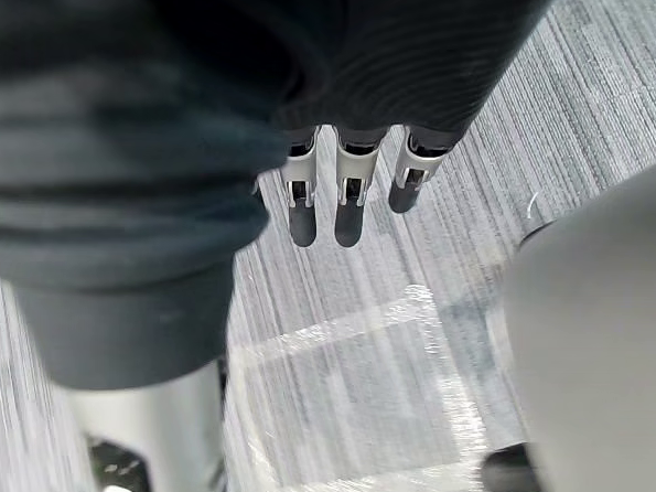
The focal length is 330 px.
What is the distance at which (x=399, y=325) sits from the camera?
1.774 feet

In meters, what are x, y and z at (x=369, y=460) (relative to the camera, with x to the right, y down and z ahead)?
(0.069, 0.353, 0.538)

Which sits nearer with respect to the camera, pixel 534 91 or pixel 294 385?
pixel 534 91

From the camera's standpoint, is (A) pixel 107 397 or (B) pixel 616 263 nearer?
(A) pixel 107 397

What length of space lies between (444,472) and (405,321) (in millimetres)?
230

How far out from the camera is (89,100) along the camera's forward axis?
1.52 inches

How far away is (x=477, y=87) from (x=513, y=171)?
495 millimetres

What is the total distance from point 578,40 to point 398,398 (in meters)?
0.598

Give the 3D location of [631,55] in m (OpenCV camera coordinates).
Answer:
(0.418, -0.262, 0.460)

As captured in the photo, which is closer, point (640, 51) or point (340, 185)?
point (340, 185)

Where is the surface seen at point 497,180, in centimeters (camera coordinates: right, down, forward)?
(25.6, -9.9, 50.8)

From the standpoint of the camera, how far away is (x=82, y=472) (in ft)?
2.630

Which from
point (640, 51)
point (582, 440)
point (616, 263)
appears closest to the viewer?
point (616, 263)

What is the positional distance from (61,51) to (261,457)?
0.721m

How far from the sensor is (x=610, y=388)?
0.422 ft

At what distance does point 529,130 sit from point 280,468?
70.1cm

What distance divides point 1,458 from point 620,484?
1.480 meters

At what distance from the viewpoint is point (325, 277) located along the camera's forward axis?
0.600 meters

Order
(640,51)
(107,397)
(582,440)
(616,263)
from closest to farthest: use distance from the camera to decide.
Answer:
(107,397) → (616,263) → (582,440) → (640,51)

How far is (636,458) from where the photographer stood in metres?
0.114

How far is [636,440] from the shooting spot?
0.115m

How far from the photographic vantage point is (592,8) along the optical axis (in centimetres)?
48.3

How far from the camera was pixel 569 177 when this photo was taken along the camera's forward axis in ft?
1.552
